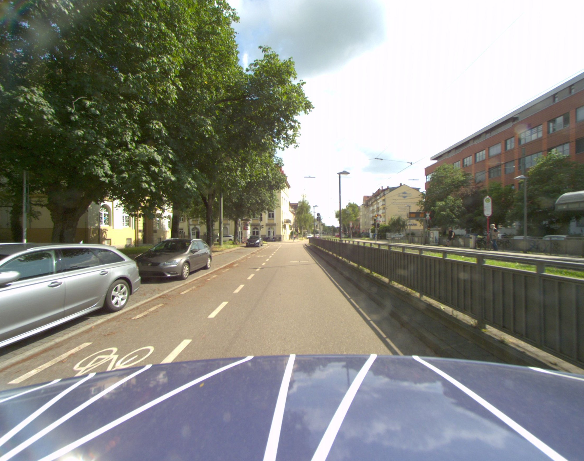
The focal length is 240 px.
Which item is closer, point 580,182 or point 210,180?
point 210,180

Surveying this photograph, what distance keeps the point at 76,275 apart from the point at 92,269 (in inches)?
14.9

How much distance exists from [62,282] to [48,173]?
4.52 m

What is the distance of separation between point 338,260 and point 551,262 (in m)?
9.19

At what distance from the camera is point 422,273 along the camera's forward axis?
426cm

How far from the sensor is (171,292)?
7297mm

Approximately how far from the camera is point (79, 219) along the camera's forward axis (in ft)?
27.2

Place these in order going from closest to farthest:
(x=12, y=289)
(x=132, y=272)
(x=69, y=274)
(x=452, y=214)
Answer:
(x=12, y=289), (x=69, y=274), (x=132, y=272), (x=452, y=214)

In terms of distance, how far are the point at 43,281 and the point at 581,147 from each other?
175 ft

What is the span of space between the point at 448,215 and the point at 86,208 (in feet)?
117

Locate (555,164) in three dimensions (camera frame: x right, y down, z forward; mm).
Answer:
(26161, -6518, 23755)

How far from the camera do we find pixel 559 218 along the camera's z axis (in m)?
24.0

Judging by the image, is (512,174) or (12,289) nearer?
(12,289)

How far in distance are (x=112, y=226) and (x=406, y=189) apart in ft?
263

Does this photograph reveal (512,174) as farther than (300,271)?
Yes

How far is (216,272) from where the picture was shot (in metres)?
11.4

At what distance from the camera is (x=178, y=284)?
27.7 feet

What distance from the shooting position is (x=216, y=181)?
504 inches

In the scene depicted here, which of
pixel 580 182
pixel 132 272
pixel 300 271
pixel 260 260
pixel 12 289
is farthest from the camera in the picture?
pixel 580 182

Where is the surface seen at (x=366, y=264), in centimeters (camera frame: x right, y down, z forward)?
(238, 109, 761)

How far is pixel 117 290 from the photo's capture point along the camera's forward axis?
16.6 ft

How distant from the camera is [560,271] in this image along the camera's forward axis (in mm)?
10023

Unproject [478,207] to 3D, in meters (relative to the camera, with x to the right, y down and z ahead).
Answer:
(25.66, -3.09, 32.85)
